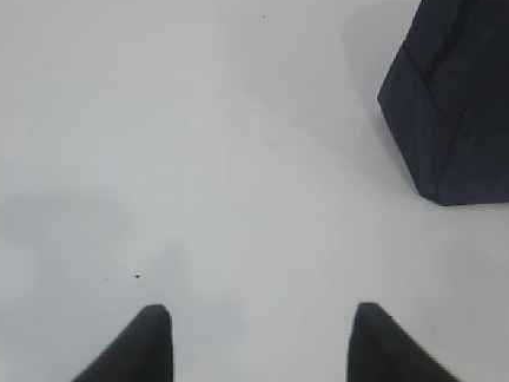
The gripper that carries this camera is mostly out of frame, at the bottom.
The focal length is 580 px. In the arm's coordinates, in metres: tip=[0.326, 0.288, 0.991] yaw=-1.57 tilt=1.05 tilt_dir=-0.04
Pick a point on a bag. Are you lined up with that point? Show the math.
Bag: at (502, 97)
Spot straight below the gripper: below the picture
Error right in the picture ~ 0.182 m
Error up in the picture ~ 0.259 m
Picture right, in the arm's axes = (cos(yaw), sin(yaw)) = (cos(-1.57), sin(-1.57)) = (0.001, -1.000)
Picture up, in the arm's axes = (-sin(yaw), cos(yaw)) = (1.000, 0.001)
Move = error right * picture right + error up * picture up = 0.182 * (0.001, -1.000) + 0.259 * (1.000, 0.001) = (0.259, -0.182) m
Goal = tip + move = (0.326, 0.288) + (0.259, -0.182) = (0.585, 0.106) m
Length of the move = sqrt(0.259**2 + (-0.182)**2) = 0.317 m
Lined up (within 0.02 m)? 0.317 >= 0.02, so no
